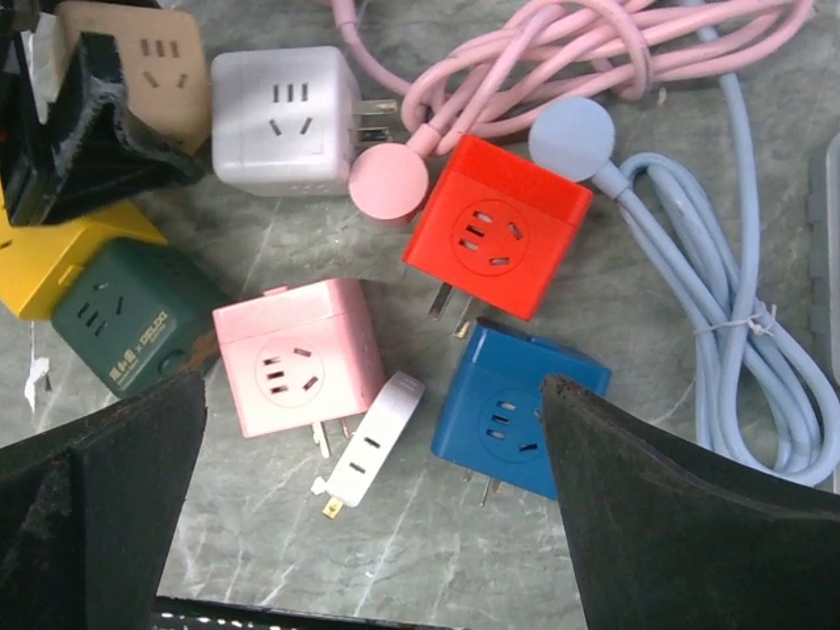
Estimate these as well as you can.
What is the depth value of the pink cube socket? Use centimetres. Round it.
About 24 cm
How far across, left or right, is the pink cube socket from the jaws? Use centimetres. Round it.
3 cm to the left
